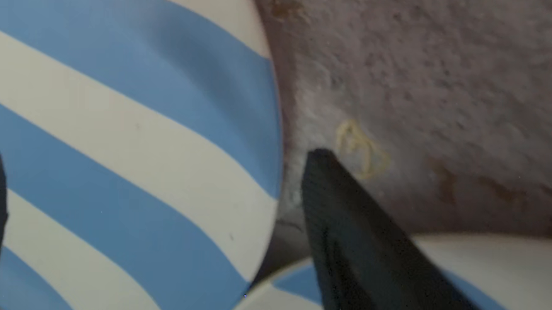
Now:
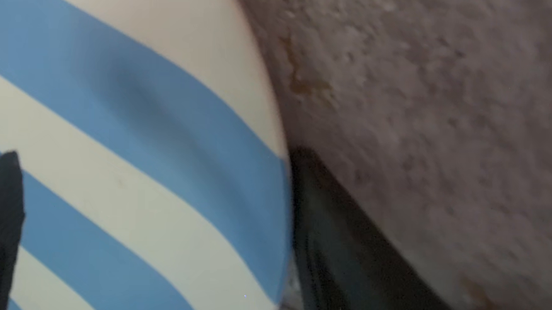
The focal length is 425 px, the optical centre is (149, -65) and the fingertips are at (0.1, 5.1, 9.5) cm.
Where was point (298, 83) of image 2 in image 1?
[278, 7]
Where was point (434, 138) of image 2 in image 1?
[385, 33]
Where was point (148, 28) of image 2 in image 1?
out of view
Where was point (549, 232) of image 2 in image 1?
[482, 97]
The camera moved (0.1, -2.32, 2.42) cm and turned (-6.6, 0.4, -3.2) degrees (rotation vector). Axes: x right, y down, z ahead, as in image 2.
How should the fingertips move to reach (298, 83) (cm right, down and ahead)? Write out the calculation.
Match in image 1: (278, 7)
Lens distortion: small
Corrected for the turn = (278, 7) rotated by (6.6, -0.4, 3.2) degrees = (270, -36)
Parallax in y = -36 - 83 = -119 px
Pixels from centre = -36 - (-65) = 29 px
Depth = (focal length * move down - pixels from centre * move ahead) / parallax = (425 * (-2.32) - 29 * 2.42) / (-119) = (-986 - 70.18) / (-119) = -1056.18 / (-119) = 8.9 cm
Right of the camera ≈ 3.1 cm
Down from the camera ≈ 2.9 cm
From the fingertips = (right, down, depth) - fingertips = (3.1, 2.9, 8.9) - (0.1, 5.1, 9.5) = (3.0, -2.2, -0.6) cm
Between the fingers? no
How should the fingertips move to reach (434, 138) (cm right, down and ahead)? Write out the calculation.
Match in image 1: (385, 33)
Lens distortion: small
Corrected for the turn = (385, 33) rotated by (6.6, -0.4, 3.2) degrees = (372, -5)
Parallax in y = -5 - 138 = -143 px
Pixels from centre = -5 - (-65) = 60 px
Depth = (focal length * move down - pixels from centre * move ahead) / parallax = (425 * (-2.32) - 60 * 2.42) / (-143) = (-986 - 145.2) / (-143) = -1131.2 / (-143) = 7.9 cm
Right of the camera ≈ 5.3 cm
Down from the camera ≈ 3.5 cm
From the fingertips = (right, down, depth) - fingertips = (5.3, 3.5, 7.9) - (0.1, 5.1, 9.5) = (5.2, -1.6, -1.6) cm
Between the fingers? no
